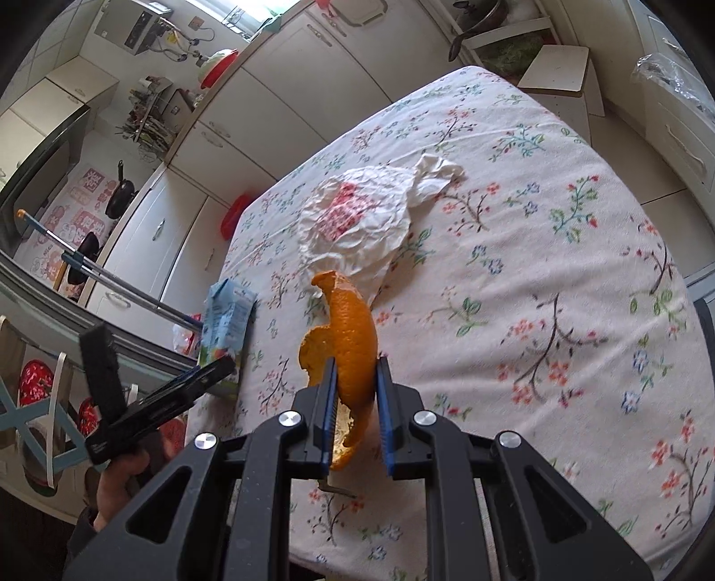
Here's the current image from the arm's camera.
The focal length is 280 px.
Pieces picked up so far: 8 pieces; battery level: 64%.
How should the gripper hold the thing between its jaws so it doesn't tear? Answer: Gently, with light pressure.
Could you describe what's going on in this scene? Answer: A black two-jaw gripper is holding a piece of orange peel over a table covered with a floral cloth. A crumpled white wrapper with red print lies nearby. Around the table is a kitchen with pale cabinets, and a hand holds another black gripper at the left.
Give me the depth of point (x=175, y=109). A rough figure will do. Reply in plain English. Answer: Looks like 117cm.
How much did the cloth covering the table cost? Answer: I can't tell from the photo.
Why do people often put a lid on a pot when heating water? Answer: A lid traps heat and steam, so the water boils faster and uses less energy.
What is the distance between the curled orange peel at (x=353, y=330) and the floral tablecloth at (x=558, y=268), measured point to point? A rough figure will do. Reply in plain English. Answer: Looks like 11cm.
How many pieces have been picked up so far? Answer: So far, 8 pieces have been picked up.
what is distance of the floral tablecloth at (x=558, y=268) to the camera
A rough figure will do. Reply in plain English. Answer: Its depth is about 11cm.
